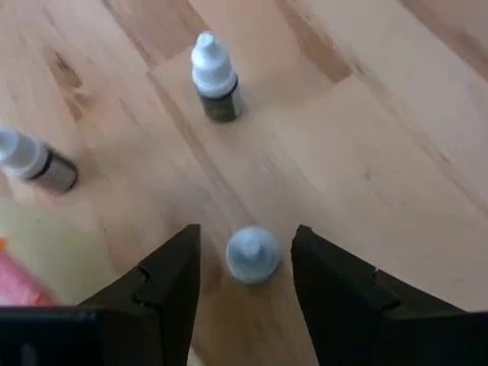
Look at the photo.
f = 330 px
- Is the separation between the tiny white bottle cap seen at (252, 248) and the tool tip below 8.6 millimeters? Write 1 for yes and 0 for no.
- 0
